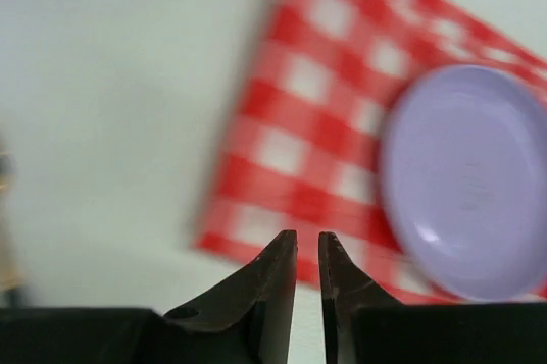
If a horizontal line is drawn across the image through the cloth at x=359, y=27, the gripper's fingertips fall below it.
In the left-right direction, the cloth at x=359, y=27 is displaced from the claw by 1.2 inches right.
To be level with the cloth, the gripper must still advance 8.3 inches.
